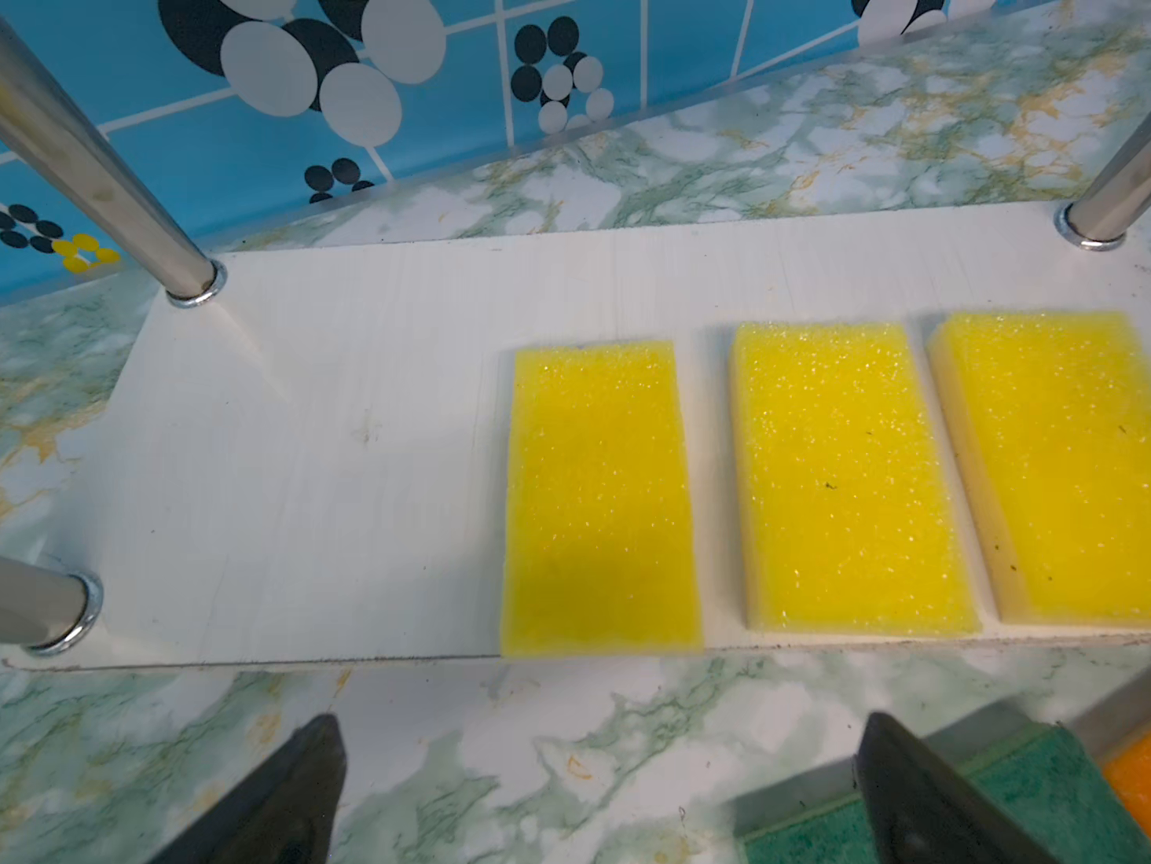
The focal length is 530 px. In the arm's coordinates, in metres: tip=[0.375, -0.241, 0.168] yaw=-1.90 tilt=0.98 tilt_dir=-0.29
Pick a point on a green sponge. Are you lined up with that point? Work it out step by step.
Green sponge: at (808, 859)
Spot straight below the gripper: (613, 751)
Offset right in the image ≈ 0.072 m
Offset up in the image ≈ -0.034 m
Image right, in the arm's axes = (cos(yaw), sin(yaw)) = (cos(-1.90), sin(-1.90)) = (-0.323, -0.946)
Image up, in the arm's axes = (-sin(yaw), cos(yaw)) = (0.946, -0.323)
Move = offset right × image right + offset up × image up = 0.072 × (-0.323, -0.946) + (-0.034) × (0.946, -0.323) = (-0.055, -0.057) m
Goal = tip + move = (0.375, -0.241) + (-0.055, -0.057) = (0.320, -0.298) m
Length of the move = √((-0.055)² + (-0.057)²) = 0.079 m
Lined up (within 0.02 m)? 0.079 ≥ 0.02, so no
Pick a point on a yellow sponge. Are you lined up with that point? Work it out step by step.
Yellow sponge: at (598, 591)
Spot straight below the gripper: (613, 751)
Offset right in the image ≈ -0.002 m
Offset up in the image ≈ 0.044 m
Image right, in the arm's axes = (cos(yaw), sin(yaw)) = (cos(-1.90), sin(-1.90)) = (-0.323, -0.946)
Image up, in the arm's axes = (-sin(yaw), cos(yaw)) = (0.946, -0.323)
Move = offset right × image right + offset up × image up = -0.002 × (-0.323, -0.946) + 0.044 × (0.946, -0.323) = (0.042, -0.012) m
Goal = tip + move = (0.375, -0.241) + (0.042, -0.012) = (0.417, -0.253) m
Length of the move = √(0.042² + (-0.012)²) = 0.044 m
Lined up (within 0.02 m)? 0.044 ≥ 0.02, so no
